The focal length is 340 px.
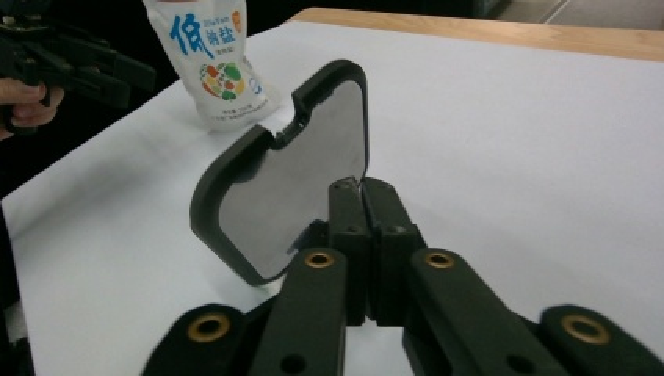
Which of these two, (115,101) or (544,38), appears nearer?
(115,101)

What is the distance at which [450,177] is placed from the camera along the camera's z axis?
0.263 meters

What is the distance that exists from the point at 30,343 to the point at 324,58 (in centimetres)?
42.3

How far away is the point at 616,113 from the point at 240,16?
0.323 m

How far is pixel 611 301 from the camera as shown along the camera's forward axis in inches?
6.99

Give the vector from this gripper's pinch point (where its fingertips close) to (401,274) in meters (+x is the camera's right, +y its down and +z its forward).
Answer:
(0.007, 0.014, -0.034)

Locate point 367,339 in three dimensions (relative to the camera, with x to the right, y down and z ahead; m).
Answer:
(0.021, 0.090, 0.202)

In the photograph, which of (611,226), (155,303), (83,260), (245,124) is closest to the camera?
(611,226)

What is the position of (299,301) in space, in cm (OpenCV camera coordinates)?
(-0.6, 2.0, 6.0)

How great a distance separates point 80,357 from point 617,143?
422 millimetres

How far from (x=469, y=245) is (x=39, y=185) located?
0.539 meters

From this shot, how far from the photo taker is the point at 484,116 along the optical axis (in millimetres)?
295

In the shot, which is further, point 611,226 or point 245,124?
point 245,124

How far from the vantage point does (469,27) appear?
43.1cm

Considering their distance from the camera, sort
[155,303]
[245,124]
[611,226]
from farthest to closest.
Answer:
[245,124] > [155,303] > [611,226]

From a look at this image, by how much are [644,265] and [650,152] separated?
0.090 metres

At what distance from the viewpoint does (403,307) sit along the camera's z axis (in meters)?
0.079

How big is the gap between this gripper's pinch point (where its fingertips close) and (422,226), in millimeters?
142

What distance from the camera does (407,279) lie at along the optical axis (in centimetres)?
7.2

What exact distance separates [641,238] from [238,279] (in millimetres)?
259

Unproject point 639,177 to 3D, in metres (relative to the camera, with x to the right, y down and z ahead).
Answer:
(0.198, -0.006, 0.217)

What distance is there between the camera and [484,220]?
9.07 inches

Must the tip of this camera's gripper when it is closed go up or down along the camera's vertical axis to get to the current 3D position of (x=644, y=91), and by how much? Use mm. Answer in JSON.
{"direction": "up", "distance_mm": 81}

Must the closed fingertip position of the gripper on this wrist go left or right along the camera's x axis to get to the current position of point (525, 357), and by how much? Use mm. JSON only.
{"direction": "right", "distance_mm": 18}

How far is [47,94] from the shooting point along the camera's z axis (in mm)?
297

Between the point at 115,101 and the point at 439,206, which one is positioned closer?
the point at 439,206

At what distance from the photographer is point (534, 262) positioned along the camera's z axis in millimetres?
202
